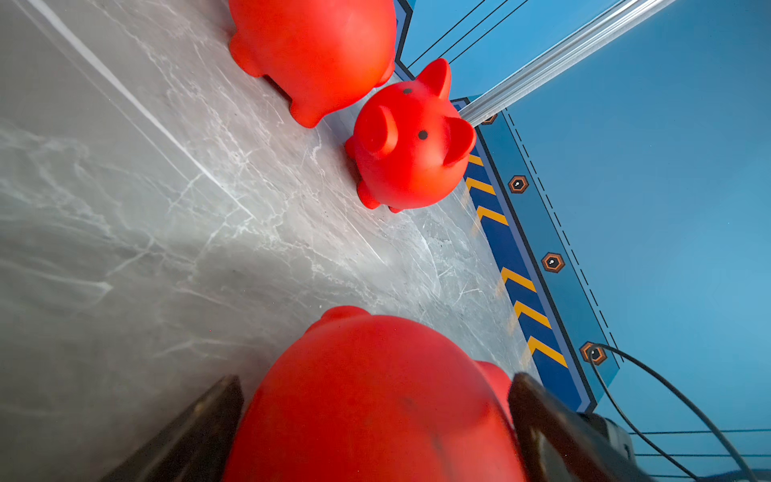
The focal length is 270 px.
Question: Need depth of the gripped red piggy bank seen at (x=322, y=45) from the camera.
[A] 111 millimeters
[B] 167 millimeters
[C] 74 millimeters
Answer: [B] 167 millimeters

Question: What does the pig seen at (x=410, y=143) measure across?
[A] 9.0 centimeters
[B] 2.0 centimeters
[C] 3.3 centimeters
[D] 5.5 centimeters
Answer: [A] 9.0 centimeters

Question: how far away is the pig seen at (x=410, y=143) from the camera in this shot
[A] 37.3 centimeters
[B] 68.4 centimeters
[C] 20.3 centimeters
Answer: [C] 20.3 centimeters

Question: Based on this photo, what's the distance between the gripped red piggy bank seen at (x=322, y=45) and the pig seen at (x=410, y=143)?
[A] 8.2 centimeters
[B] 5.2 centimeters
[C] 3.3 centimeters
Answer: [A] 8.2 centimeters

